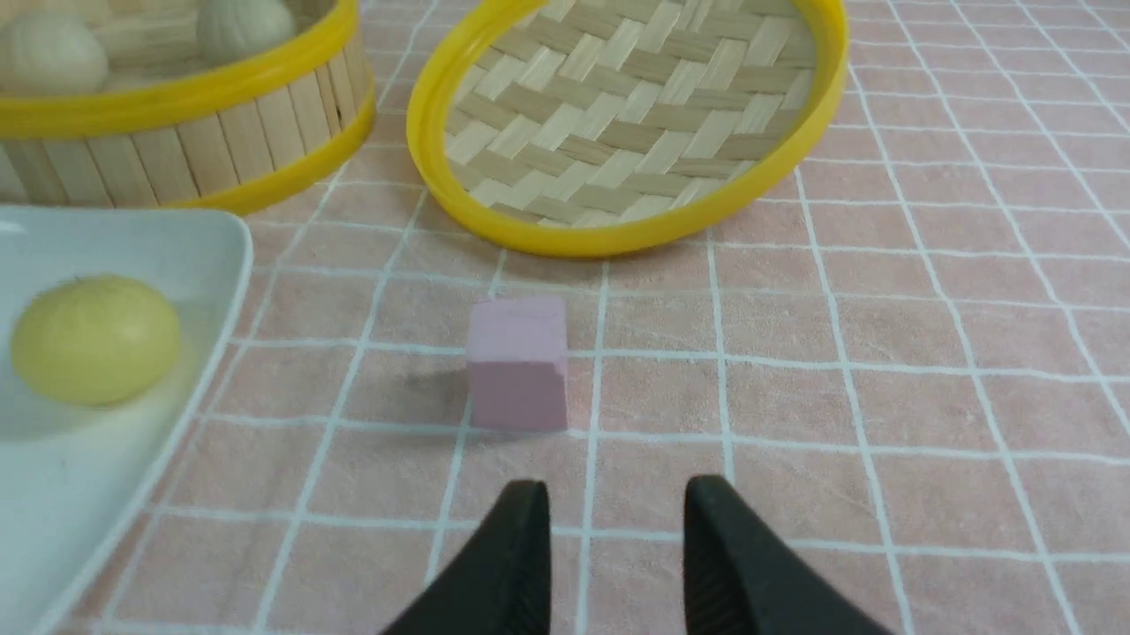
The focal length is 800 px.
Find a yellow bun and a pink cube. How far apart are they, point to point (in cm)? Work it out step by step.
Yellow bun: at (95, 336), depth ≈ 27.6 cm
Pink cube: at (516, 342), depth ≈ 27.6 cm
Gap across the image ≈ 14.4 cm
Depth gap = 27.6 - 27.6 = 0.0 cm
Straight-line distance = √(gap across the image² + depth gap²) = √(14.4² + 0.0²) = 14.4 cm
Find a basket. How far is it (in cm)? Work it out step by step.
Location: (633, 111)
Opposite edges: (409, 128), (824, 128)
Size in the image = 824 - 409 = 415 px
Physical size ≈ 21.1 cm
Distance = focal length × physical size / size in the image = 800 × 21.1 / 415 = 40.7 cm
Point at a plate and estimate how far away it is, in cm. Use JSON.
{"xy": [84, 457], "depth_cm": 28.1}
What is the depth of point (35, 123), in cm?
34.4
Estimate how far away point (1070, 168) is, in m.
0.425
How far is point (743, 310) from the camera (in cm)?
34.1
